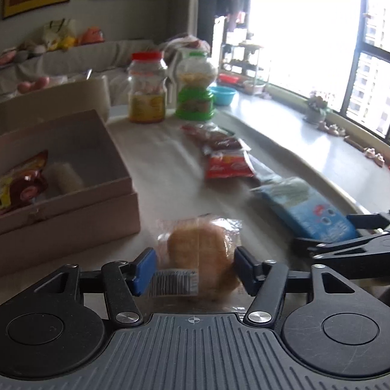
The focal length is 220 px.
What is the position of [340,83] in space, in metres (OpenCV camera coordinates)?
(1.782, -1.374, 2.070)

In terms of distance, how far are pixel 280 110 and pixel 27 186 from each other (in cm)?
290.3

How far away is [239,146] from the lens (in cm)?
34.2

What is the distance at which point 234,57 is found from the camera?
3287 millimetres

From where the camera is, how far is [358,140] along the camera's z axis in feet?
6.691

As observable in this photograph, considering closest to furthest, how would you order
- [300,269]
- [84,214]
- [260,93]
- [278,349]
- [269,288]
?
[278,349], [269,288], [84,214], [300,269], [260,93]

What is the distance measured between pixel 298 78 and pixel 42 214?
329.7 cm

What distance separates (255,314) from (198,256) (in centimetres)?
7.8

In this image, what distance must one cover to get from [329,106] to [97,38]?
268.2 cm

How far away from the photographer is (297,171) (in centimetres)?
33.3

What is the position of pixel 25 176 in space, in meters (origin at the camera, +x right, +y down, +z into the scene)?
(-0.207, -0.024, 0.215)

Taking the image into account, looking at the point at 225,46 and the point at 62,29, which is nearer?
the point at 62,29

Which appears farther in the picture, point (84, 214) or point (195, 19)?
point (195, 19)

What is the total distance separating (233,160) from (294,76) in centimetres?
309.6

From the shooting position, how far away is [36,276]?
0.160 m

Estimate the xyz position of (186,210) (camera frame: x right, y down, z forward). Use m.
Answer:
(-0.009, 0.017, 0.250)

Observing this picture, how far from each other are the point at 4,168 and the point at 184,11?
2.078 m

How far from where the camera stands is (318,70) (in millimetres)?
2256

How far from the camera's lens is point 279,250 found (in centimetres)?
21.2

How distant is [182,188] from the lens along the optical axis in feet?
0.913

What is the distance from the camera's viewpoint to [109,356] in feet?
0.138

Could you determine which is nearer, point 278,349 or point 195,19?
point 278,349

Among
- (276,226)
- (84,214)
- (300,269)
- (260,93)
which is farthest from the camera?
(260,93)
